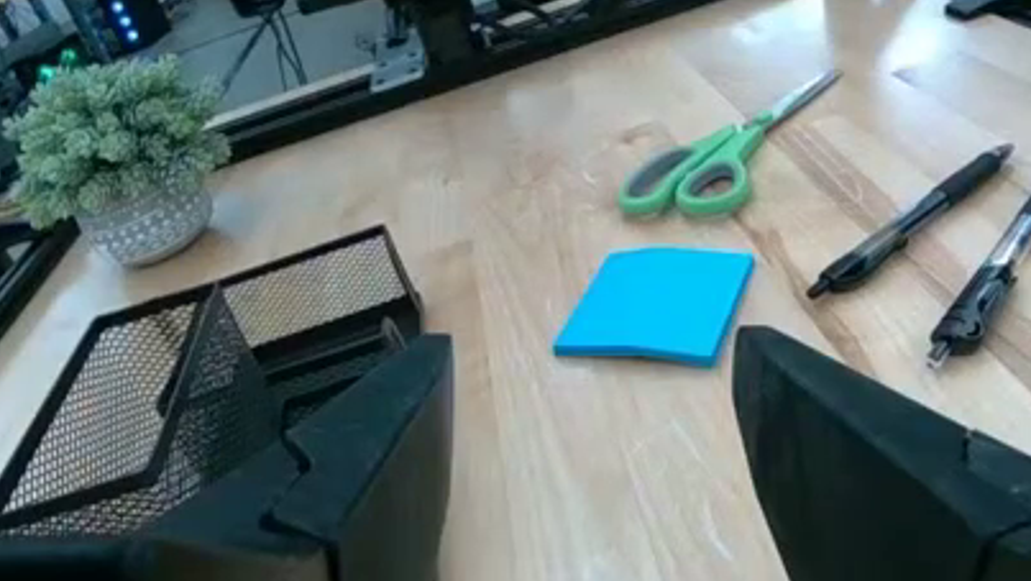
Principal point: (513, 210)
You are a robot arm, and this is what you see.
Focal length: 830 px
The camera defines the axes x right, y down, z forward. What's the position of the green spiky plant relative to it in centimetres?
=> (-26.5, -4.3, 55.2)
